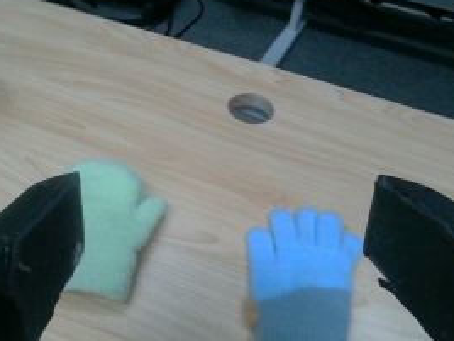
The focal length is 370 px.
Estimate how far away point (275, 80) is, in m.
0.43
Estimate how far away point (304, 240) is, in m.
0.29
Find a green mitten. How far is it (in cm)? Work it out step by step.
Pixel: (121, 214)
Endpoints: (113, 299), (119, 163)
Size in pixels = √((119 - 113)² + (299 - 163)²) = 136 px
Actual size ≈ 10.7 cm
Depth = focal length · actual size / size in pixels = 370 · 10.7 / 136 = 29.1 cm
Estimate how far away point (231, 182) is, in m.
0.33
